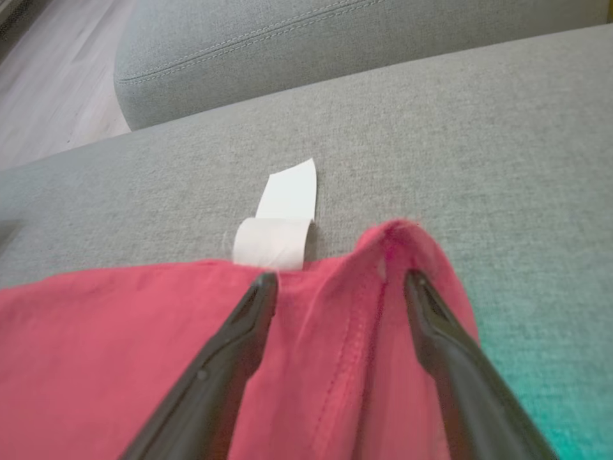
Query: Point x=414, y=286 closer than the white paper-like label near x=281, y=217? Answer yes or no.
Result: Yes
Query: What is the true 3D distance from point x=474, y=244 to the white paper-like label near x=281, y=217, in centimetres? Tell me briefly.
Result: Straight-line distance, point x=474, y=244 to the white paper-like label near x=281, y=217: 7.7 centimetres.
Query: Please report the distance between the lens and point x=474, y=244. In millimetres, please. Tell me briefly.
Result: From where the picture was taken, point x=474, y=244 is about 103 millimetres away.
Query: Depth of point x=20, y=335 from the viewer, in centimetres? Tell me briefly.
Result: In camera coordinates, point x=20, y=335 has a depth of 14.0 centimetres.
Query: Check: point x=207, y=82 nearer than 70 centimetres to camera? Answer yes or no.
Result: Yes
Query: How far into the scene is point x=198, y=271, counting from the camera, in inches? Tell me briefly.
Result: From where the picture was taken, point x=198, y=271 is about 5.2 inches away.
